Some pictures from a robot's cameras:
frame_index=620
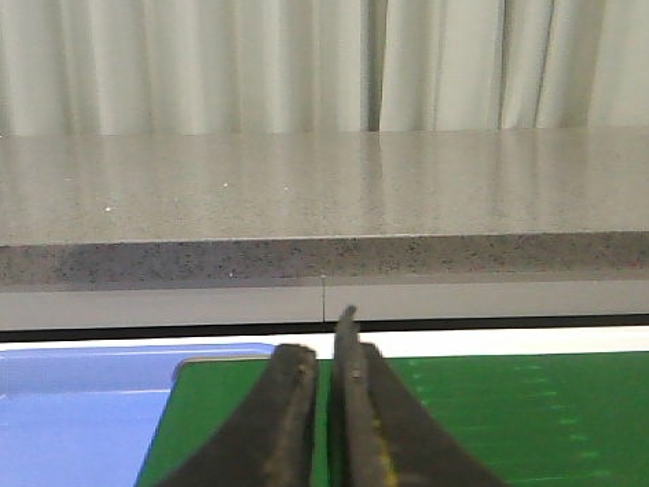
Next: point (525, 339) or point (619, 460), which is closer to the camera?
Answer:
point (619, 460)
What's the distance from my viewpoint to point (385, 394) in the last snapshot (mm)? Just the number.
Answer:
97
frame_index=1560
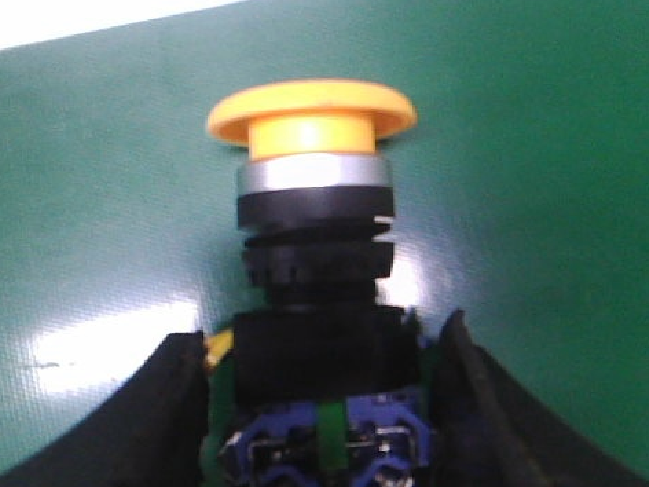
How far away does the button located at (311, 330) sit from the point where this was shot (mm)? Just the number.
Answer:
116
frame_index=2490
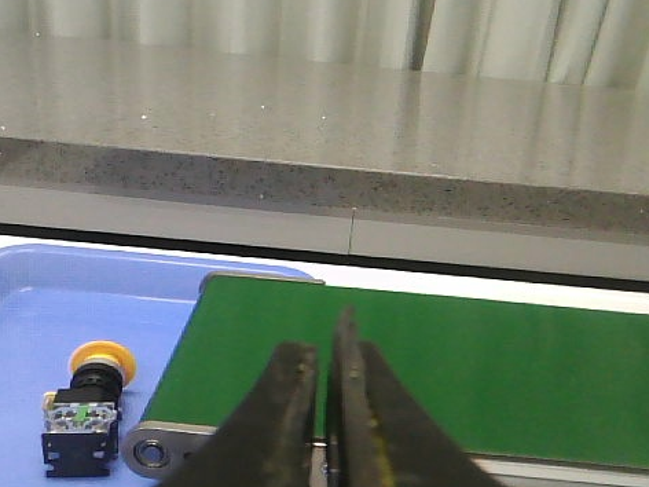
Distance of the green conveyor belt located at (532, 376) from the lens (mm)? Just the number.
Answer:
364
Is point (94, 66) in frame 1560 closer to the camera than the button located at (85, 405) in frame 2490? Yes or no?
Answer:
yes
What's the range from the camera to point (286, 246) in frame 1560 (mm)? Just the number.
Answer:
118
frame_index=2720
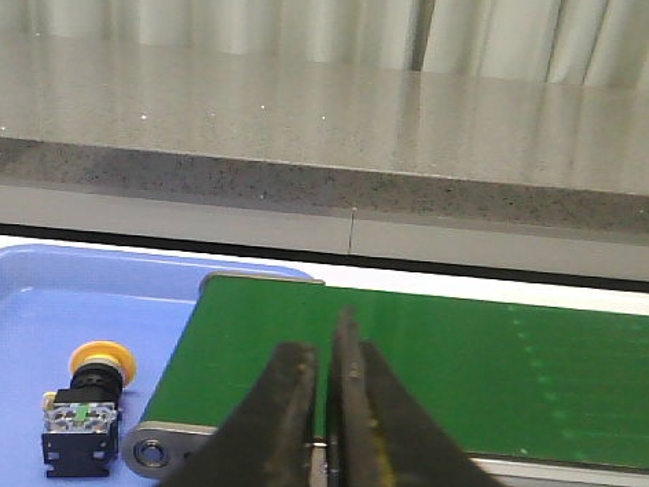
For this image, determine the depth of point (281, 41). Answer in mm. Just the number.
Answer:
1113
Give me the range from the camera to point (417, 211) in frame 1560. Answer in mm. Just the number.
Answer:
151
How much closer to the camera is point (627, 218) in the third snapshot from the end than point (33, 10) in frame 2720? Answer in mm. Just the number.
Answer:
940
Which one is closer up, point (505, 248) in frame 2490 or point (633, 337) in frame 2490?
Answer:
point (633, 337) in frame 2490
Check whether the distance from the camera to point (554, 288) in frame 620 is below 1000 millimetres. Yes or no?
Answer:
yes
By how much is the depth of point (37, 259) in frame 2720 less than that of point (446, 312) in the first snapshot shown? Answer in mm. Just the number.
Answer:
100
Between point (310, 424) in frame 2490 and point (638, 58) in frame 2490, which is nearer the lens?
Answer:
point (310, 424) in frame 2490
